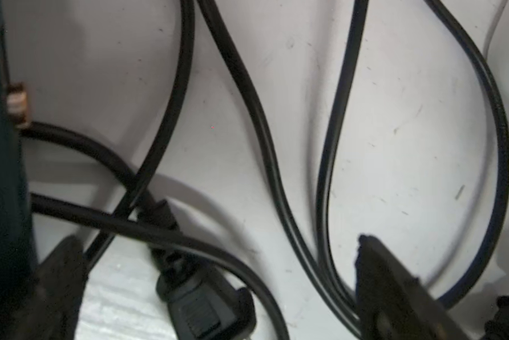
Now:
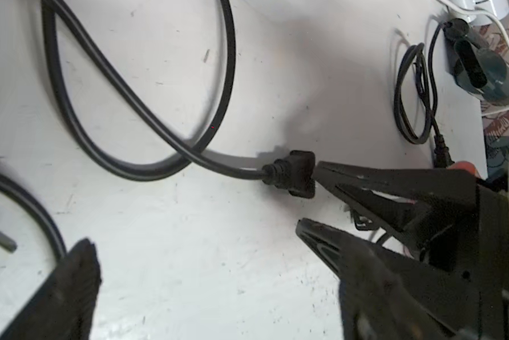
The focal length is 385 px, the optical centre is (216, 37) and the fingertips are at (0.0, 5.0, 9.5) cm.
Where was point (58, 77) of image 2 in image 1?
[326, 186]
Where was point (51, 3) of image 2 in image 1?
[335, 115]
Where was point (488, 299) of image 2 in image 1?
out of view
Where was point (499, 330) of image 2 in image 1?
out of view
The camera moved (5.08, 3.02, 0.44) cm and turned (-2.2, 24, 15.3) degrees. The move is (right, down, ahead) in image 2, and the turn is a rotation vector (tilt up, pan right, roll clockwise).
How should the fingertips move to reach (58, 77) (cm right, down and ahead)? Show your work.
In image 1: (326, 186)
Lens distortion: small
With the camera's turn undone = (326, 186) rotated by (2.2, -24, -15.3) degrees = (194, 151)
Disparity in x = 194 - 58 = 136 px
Pixels from centre = 194 - 216 = -22 px
Depth = (focal length × move right - pixels from centre × move ahead) / disparity = (385 × 5.08 - (-22) × 0.44) / 136 = (1955.8 - (-9.68)) / 136 = 1965.48 / 136 = 14.5 cm
Right of the camera = (x - centre x) × depth / focal length = (58 - 216) × 14.5 / 385 = -6.0 cm
Down from the camera = (y - centre y) × depth / focal length = (77 - 37) × 14.5 / 385 = 1.5 cm
Offset = (right, down, depth) - fingertips = (-6.0, 1.5, 14.5) - (0.0, 5.0, 9.5) = (-6.0, -3.5, 5.0) cm
Would closing now pinch that exact spot? no
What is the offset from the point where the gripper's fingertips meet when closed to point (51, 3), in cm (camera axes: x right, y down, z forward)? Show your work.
In image 1: (335, 115)
Lens distortion: small
With the camera's turn undone = (335, 115) rotated by (2.2, -24, -15.3) degrees = (185, 85)
Disparity in x = 185 - 51 = 134 px
Pixels from centre = 185 - 216 = -31 px
Depth = (focal length × move right - pixels from centre × move ahead) / disparity = (385 × 5.08 - (-31) × 0.44) / 134 = (1955.8 - (-13.64)) / 134 = 1969.44 / 134 = 14.7 cm
Right of the camera = (x - centre x) × depth / focal length = (51 - 216) × 14.7 / 385 = -6.3 cm
Down from the camera = (y - centre y) × depth / focal length = (3 - 37) × 14.7 / 385 = -1.3 cm
Offset = (right, down, depth) - fingertips = (-6.3, -1.3, 14.7) - (0.0, 5.0, 9.5) = (-6.3, -6.3, 5.2) cm
Would closing now pinch that exact spot? no
